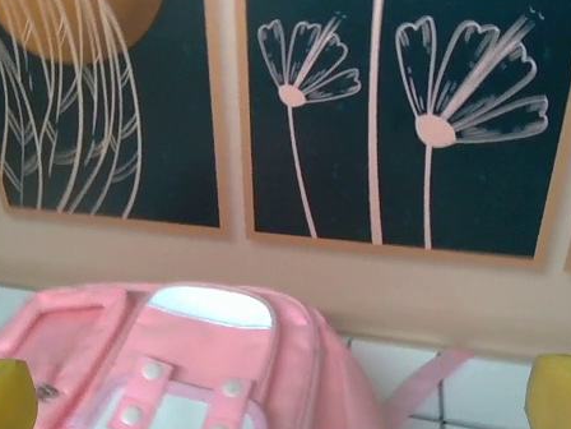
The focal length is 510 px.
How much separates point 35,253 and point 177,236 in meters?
0.228

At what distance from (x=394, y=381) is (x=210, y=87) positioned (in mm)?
368

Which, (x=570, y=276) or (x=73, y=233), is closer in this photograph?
(x=570, y=276)

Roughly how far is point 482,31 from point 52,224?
1.854 feet

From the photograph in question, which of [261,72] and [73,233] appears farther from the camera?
[73,233]

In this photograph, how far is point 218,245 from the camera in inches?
24.40

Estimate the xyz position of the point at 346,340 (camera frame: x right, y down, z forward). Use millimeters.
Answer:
(71, 147, 598)

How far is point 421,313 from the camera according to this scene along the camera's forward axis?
0.595 meters

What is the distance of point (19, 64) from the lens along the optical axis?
1.894 ft

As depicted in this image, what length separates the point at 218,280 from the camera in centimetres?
64.1

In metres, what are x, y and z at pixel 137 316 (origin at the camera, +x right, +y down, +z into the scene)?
(-0.119, 0.081, 0.401)

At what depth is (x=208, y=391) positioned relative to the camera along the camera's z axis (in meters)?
0.345

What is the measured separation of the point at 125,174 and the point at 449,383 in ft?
1.435

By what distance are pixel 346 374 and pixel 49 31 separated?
48.2 centimetres

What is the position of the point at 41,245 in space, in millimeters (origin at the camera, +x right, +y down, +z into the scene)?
(-339, 43, 687)

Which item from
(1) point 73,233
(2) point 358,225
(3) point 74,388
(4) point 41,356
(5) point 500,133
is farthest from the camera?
(1) point 73,233

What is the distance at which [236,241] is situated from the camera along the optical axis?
61.2cm

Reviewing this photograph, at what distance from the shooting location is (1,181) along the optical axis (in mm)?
659

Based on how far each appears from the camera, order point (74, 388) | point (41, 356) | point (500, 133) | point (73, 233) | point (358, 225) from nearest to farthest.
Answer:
1. point (74, 388)
2. point (41, 356)
3. point (500, 133)
4. point (358, 225)
5. point (73, 233)

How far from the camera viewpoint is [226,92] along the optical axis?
0.536 meters

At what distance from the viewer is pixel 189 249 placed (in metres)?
0.631

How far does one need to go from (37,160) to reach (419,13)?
487 mm

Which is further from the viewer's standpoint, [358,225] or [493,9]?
[358,225]
